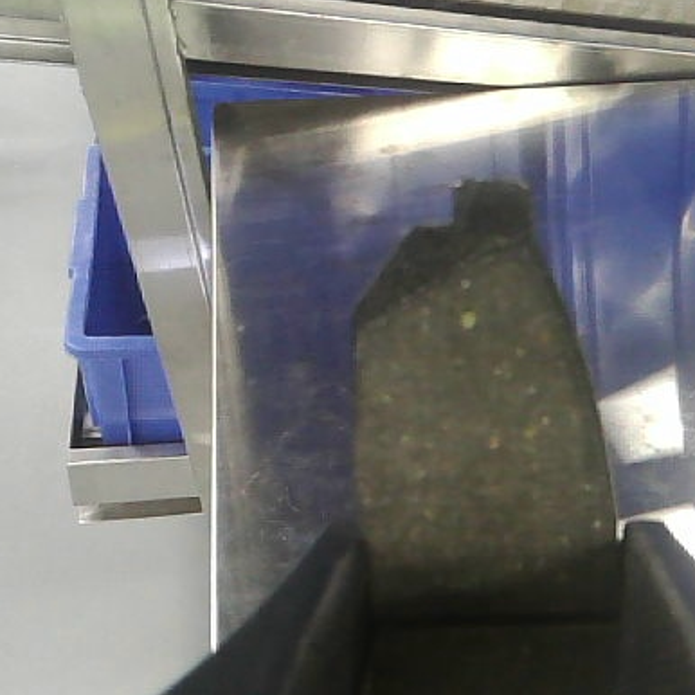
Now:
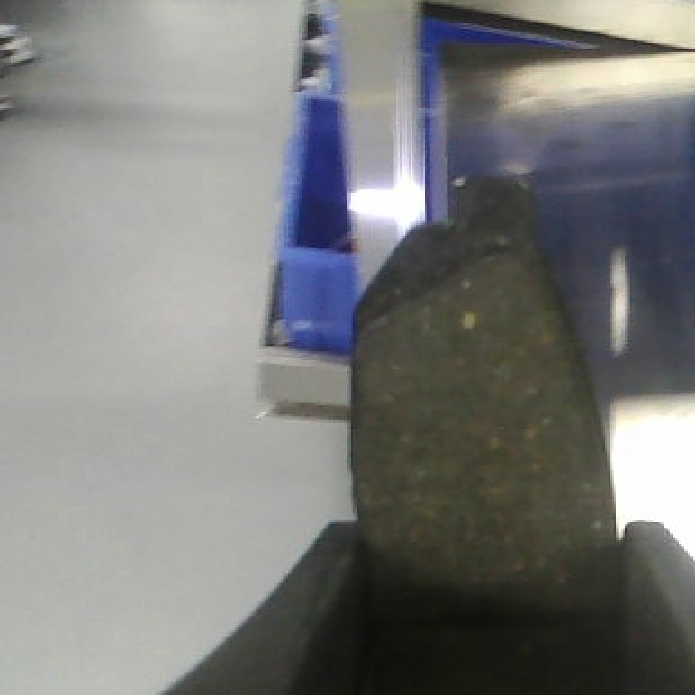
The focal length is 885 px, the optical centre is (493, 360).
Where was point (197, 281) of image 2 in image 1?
[10, 352]
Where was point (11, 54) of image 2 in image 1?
out of view
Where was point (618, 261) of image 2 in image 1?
hidden
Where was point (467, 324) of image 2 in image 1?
moved
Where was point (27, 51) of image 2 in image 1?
out of view
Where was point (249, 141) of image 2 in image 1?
[57, 185]
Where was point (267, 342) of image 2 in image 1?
[75, 443]
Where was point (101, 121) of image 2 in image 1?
out of view
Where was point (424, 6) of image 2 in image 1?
[189, 63]
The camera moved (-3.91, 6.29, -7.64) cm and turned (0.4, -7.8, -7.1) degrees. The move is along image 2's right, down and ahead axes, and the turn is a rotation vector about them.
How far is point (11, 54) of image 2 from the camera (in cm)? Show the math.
Same point in image 1: out of view, so can't triangulate
Estimated depth ≈ 234.6 cm
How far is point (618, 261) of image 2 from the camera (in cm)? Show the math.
Same point in image 1: hidden, so can't triangulate
Estimated depth ≈ 51.3 cm
